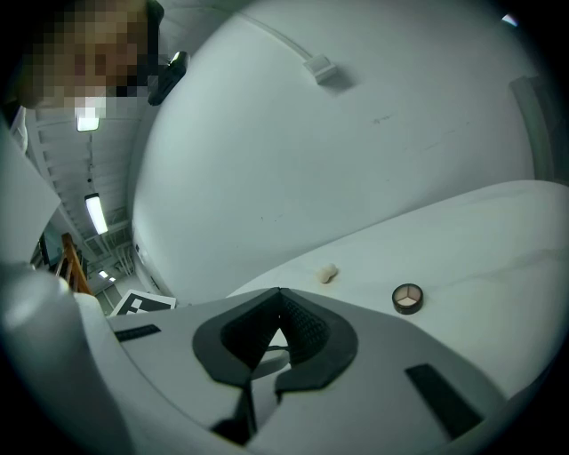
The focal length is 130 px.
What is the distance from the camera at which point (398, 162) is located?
33.4 cm

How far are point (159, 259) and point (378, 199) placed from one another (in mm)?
2378

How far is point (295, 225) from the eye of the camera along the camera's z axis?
0.544 m

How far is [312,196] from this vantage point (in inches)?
19.06

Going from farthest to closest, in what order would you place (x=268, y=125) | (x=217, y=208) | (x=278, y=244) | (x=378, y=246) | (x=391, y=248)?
(x=217, y=208) → (x=278, y=244) → (x=268, y=125) → (x=378, y=246) → (x=391, y=248)

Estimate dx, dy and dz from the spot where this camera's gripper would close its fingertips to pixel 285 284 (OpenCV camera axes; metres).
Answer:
(0.017, 0.141, 0.296)

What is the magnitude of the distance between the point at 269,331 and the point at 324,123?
1.785 ft

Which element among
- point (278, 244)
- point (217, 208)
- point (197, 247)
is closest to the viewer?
point (278, 244)

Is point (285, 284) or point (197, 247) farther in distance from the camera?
point (197, 247)

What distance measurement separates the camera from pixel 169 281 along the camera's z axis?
5.197ft

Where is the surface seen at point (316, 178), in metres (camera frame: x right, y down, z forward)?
(0.123, -0.163, 0.457)

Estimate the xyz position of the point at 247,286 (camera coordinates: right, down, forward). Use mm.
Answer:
(-147, 265, 523)

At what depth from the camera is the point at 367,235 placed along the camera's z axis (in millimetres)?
395

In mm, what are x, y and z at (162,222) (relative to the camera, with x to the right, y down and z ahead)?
(-1176, -10, 1050)

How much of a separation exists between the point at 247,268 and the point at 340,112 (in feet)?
2.767

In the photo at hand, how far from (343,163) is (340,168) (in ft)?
0.058

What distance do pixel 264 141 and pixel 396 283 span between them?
0.597 m

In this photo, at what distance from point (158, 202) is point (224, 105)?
1.063 m

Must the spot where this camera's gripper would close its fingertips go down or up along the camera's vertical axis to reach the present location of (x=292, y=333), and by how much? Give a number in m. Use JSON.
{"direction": "down", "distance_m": 0.029}

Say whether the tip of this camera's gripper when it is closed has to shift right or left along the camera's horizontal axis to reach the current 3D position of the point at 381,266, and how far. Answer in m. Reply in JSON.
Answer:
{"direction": "right", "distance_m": 0.229}

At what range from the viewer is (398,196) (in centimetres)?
36.7

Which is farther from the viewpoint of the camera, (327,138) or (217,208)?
(217,208)

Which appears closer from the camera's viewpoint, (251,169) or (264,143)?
(264,143)

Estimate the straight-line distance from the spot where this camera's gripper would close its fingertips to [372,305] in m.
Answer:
0.203

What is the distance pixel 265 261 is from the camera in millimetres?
666

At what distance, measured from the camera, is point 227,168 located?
23.02 inches

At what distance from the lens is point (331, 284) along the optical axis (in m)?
0.297
